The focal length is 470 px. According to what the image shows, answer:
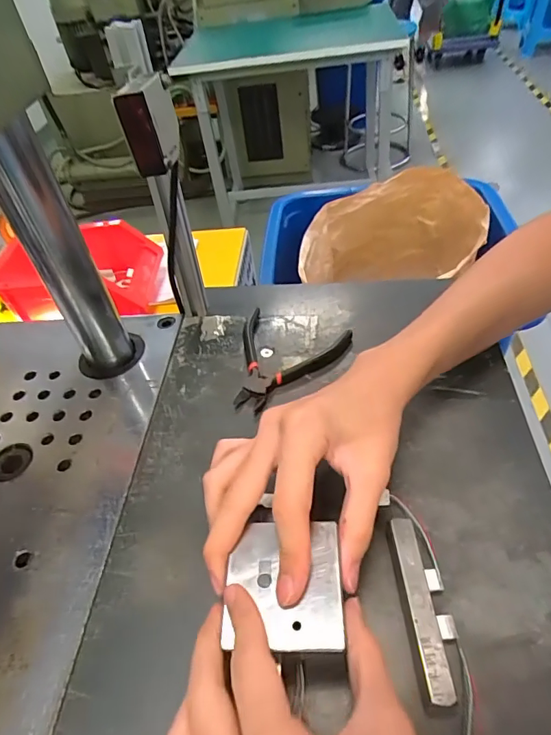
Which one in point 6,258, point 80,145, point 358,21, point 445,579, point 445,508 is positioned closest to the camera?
point 445,579

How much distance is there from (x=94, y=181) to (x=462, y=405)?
2581 millimetres

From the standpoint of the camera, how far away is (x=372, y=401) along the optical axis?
0.958 feet

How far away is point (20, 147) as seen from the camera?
306mm

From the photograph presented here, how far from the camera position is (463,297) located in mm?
353

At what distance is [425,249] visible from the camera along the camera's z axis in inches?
42.67

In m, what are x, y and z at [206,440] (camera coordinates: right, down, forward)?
(-0.054, 0.057, 0.370)

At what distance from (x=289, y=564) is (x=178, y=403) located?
0.657ft

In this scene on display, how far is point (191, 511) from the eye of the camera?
32.9cm

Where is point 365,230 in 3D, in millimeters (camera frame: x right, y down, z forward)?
(189, -288, 985)

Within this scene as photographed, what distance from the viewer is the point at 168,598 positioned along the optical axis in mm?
290

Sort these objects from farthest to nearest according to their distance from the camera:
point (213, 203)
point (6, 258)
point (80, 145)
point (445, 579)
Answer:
1. point (213, 203)
2. point (80, 145)
3. point (6, 258)
4. point (445, 579)

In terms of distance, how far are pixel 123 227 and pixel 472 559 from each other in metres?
0.517

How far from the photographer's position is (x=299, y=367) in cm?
40.8

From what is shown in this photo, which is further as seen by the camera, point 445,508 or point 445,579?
point 445,508

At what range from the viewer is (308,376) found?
409 millimetres

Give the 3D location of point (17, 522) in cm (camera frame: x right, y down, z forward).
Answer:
(-18.6, 11.2, 34.0)

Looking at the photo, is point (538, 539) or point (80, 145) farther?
point (80, 145)

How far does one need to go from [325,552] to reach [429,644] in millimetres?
72

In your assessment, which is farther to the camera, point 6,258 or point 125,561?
point 6,258

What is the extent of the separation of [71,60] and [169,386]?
2627 millimetres

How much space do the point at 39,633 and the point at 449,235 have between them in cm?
90.8

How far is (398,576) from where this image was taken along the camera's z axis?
11.39 inches
